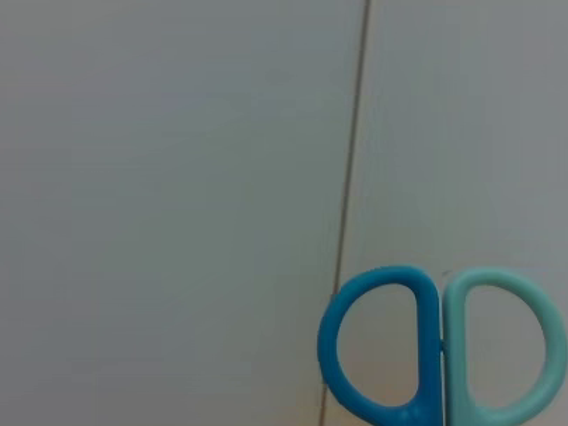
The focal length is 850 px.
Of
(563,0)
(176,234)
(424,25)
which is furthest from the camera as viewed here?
(563,0)

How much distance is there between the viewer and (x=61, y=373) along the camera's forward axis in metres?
0.35

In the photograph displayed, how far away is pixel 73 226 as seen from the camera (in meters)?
0.35

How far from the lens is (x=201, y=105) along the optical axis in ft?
1.24

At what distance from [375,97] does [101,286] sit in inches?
6.67

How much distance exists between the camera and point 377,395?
0.46 metres

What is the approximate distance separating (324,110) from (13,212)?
0.16 metres

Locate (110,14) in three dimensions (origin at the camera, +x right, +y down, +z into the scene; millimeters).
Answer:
(-71, -81, 350)

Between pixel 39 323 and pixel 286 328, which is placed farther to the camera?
pixel 286 328

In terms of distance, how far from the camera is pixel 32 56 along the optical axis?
33.4 centimetres

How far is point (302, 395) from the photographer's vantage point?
431 mm

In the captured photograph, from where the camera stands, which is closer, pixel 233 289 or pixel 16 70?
pixel 16 70

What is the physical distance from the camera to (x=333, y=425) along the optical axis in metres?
0.45

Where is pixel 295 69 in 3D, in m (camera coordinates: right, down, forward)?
(0.005, -0.067, 0.406)

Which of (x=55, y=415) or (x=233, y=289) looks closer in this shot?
(x=55, y=415)

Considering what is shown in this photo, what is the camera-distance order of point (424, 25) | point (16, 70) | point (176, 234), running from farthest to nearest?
point (424, 25) → point (176, 234) → point (16, 70)

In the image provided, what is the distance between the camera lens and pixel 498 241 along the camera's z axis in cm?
50.1

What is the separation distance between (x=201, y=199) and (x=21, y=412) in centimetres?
12.0

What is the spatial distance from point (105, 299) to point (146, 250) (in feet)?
0.09

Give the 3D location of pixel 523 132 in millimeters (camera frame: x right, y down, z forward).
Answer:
(137, -46, 501)

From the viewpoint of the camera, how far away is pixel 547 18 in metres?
0.50

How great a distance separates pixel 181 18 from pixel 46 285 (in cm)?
12.7

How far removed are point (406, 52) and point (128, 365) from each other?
0.690 feet
